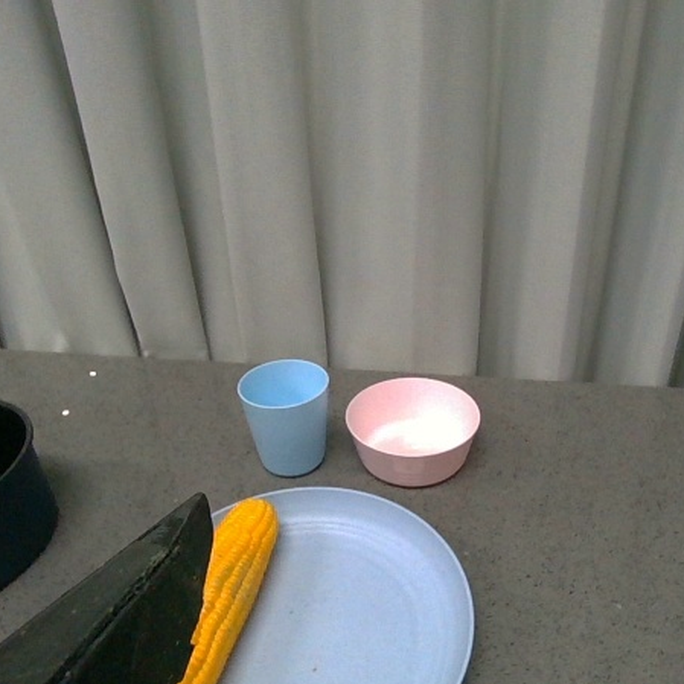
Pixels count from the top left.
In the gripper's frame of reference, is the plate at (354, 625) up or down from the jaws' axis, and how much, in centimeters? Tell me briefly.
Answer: A correction of 27.5 centimetres down.
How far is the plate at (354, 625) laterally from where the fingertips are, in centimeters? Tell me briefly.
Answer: About 3.9 centimetres to the left, I think.
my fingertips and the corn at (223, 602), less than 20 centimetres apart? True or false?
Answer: false
